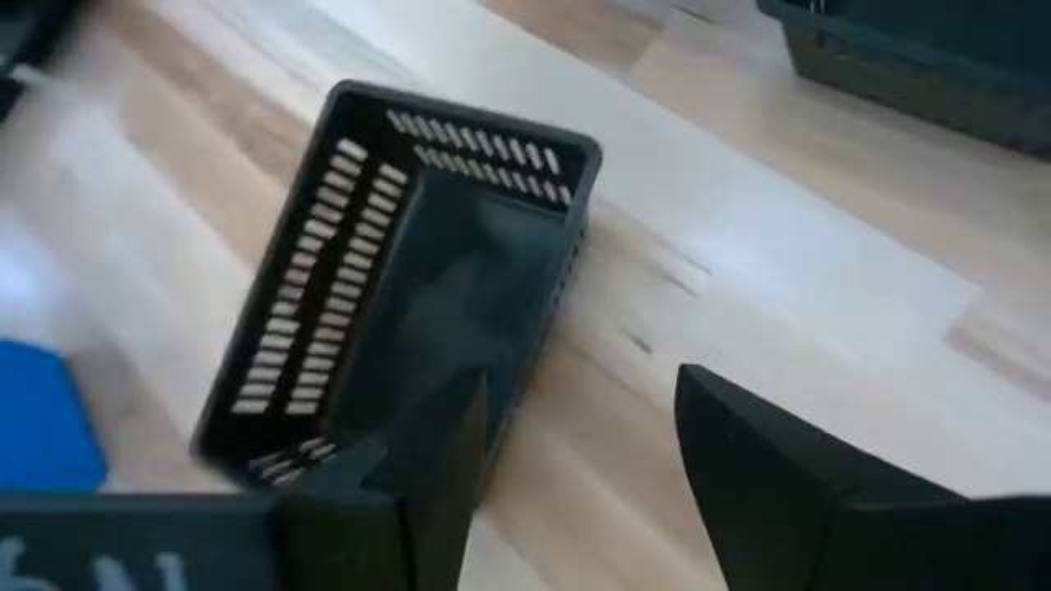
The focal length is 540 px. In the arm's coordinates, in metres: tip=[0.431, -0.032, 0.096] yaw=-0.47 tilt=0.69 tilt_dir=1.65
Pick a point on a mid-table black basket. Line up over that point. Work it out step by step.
Mid-table black basket: at (411, 281)
Spot straight below the gripper: (668, 400)
Offset right in the picture ≈ -0.118 m
Offset up in the picture ≈ 0.057 m
Picture right, in the arm's axes = (cos(yaw), sin(yaw)) = (cos(-0.47), sin(-0.47)) = (0.892, -0.453)
Picture up, in the arm's axes = (-sin(yaw), cos(yaw)) = (0.453, 0.892)
Move = offset right * picture right + offset up * picture up = -0.118 * (0.892, -0.453) + 0.057 * (0.453, 0.892) = (-0.079, 0.104) m
Goal = tip + move = (0.431, -0.032) + (-0.079, 0.104) = (0.352, 0.072) m
Length of the move = sqrt((-0.079)^2 + 0.104^2) = 0.131 m
Lined up to begin with (within 0.02 m)? 0.131 >= 0.02, so no
